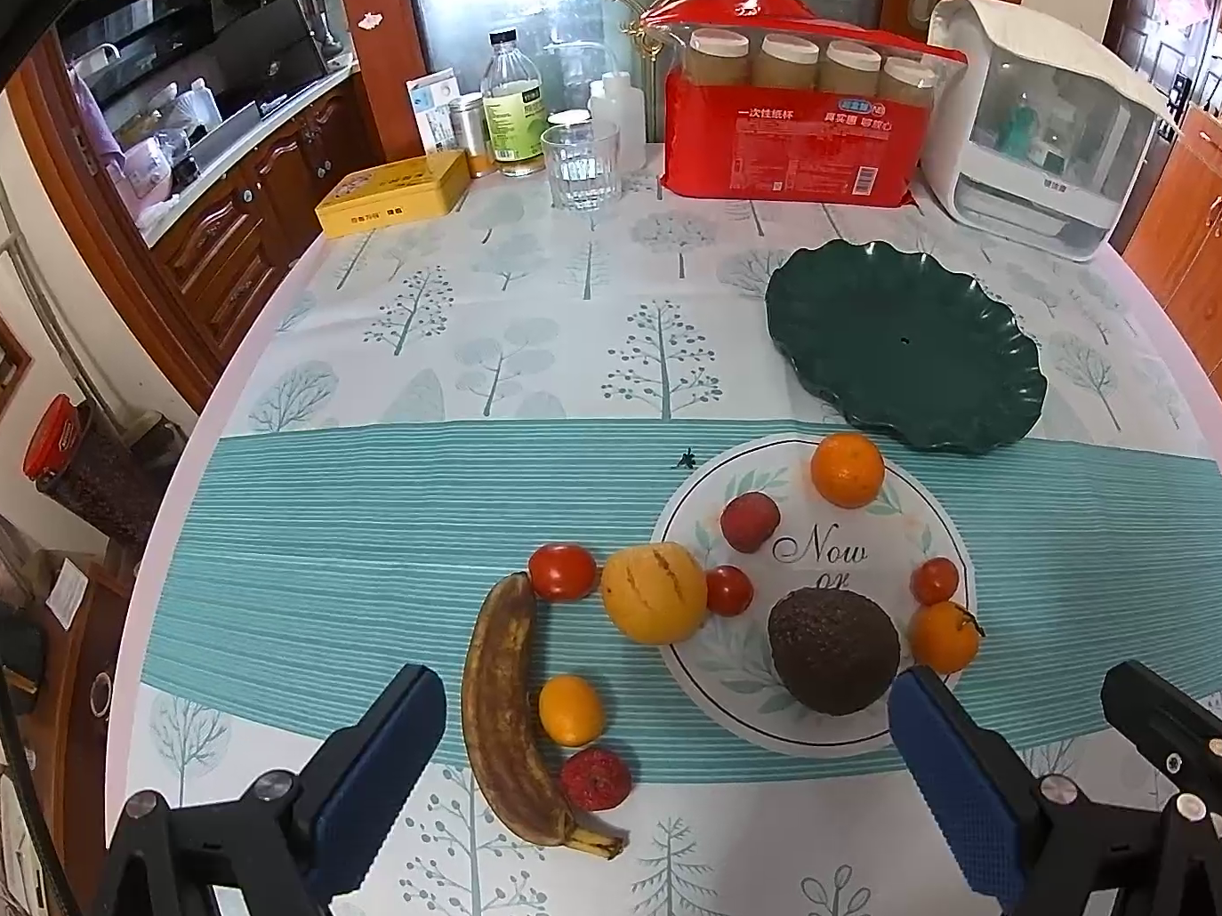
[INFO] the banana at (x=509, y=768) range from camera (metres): 0.23
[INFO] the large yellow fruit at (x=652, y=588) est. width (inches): 2
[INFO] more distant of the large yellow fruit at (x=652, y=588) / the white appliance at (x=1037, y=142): white appliance
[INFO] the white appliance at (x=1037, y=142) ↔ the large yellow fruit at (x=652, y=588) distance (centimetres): 64
